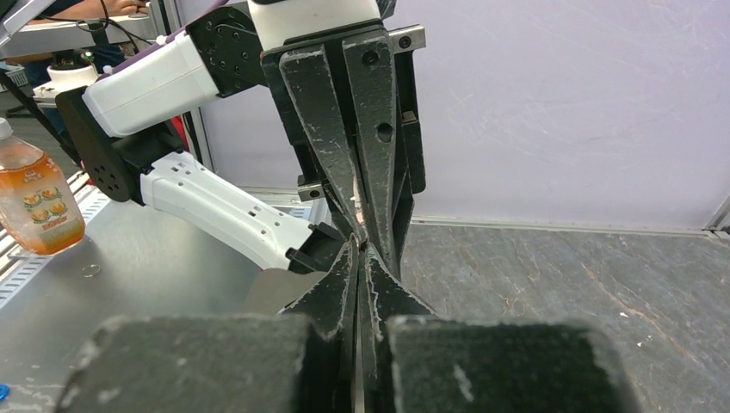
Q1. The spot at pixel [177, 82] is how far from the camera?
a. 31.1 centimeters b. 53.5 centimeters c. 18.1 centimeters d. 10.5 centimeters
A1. a

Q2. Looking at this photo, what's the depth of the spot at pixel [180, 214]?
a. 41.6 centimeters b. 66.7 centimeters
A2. a

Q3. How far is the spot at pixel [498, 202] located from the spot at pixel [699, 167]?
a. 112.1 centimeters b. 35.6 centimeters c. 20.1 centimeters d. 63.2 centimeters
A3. b

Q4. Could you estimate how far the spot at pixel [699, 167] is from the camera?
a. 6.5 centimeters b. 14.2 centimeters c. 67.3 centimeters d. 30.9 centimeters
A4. c

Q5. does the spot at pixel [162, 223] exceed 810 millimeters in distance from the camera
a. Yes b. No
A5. b

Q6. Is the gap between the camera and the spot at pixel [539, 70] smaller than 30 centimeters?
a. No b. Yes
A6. a

